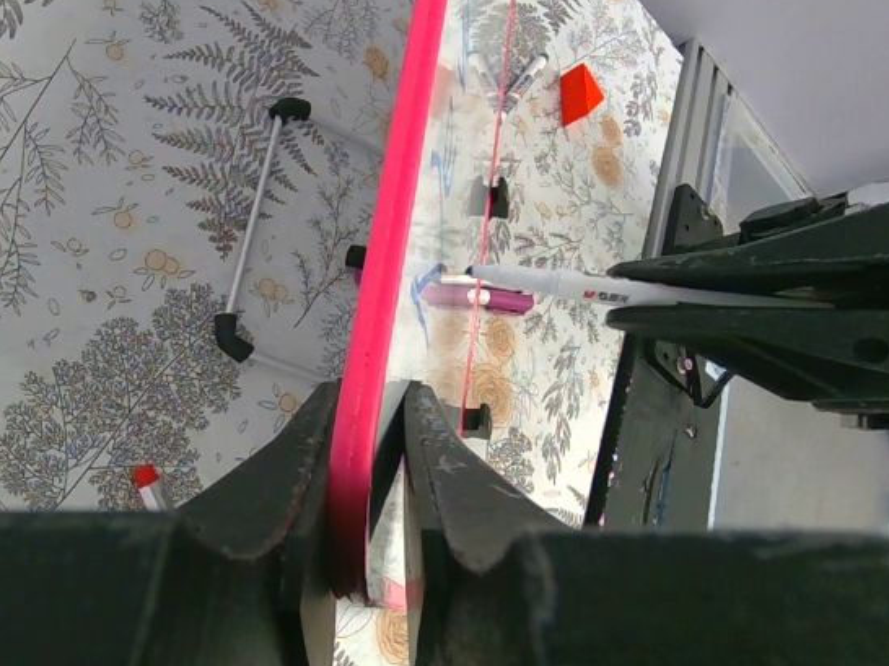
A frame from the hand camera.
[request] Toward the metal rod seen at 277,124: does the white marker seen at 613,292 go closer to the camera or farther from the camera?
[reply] farther
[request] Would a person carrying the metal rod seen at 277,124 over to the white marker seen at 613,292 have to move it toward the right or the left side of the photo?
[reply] right
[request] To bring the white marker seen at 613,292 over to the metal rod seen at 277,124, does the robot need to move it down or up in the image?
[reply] up
